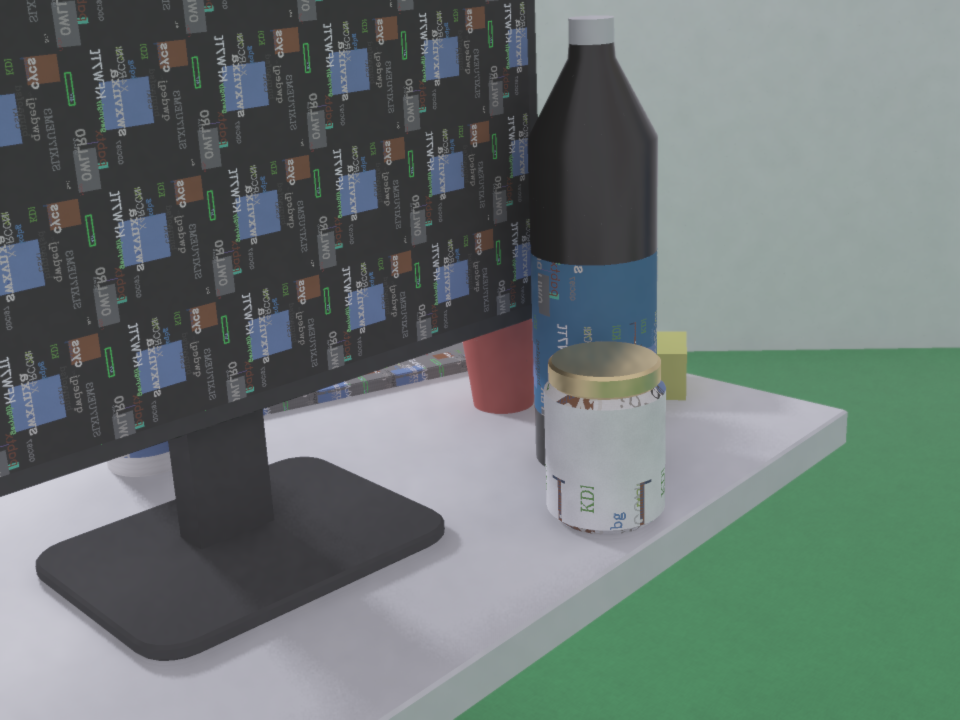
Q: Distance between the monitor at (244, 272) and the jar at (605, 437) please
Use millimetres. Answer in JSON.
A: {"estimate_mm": 242}
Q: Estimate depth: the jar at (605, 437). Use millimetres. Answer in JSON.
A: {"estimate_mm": 788}
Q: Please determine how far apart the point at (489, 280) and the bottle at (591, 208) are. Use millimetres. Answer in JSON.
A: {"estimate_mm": 108}
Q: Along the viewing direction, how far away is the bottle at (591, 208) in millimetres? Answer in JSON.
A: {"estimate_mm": 832}
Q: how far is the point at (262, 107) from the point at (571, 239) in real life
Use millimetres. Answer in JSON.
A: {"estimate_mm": 222}
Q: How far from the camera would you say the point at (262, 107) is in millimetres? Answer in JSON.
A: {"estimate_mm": 746}
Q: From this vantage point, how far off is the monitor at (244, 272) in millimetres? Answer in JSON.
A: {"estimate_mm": 763}
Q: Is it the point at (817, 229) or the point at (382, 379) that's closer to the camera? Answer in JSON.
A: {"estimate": "point at (382, 379)"}
